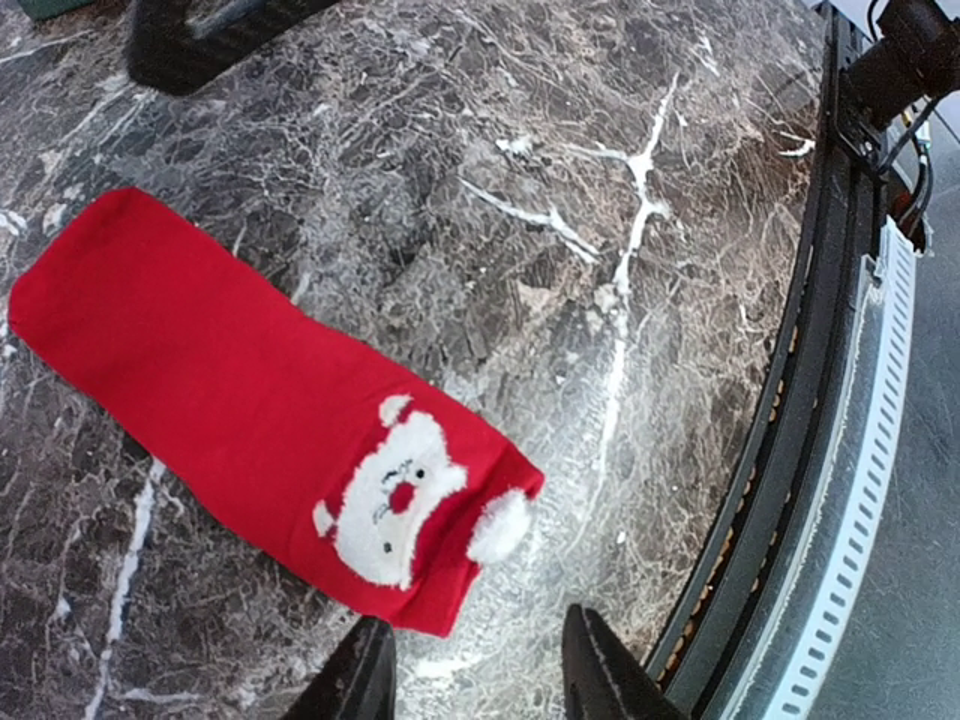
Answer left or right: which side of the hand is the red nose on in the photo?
Left.
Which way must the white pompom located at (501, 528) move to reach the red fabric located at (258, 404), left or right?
Left.
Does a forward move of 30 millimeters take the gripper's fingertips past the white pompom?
No.
